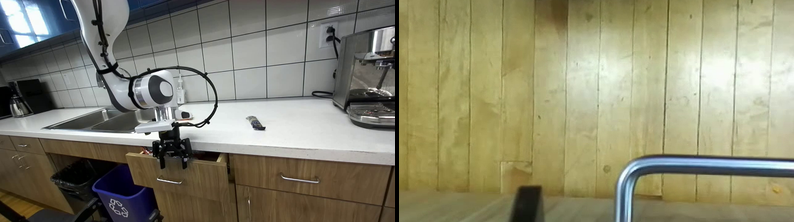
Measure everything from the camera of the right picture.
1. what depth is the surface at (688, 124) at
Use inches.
That's 37.1 in.
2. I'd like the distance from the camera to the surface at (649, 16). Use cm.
That's 94.8 cm.
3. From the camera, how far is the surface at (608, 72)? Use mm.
952 mm or so.
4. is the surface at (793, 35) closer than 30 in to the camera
nope
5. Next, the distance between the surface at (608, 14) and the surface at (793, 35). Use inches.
My estimate is 12.4 in.
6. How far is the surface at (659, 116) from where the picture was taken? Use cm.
Depth: 94.5 cm.
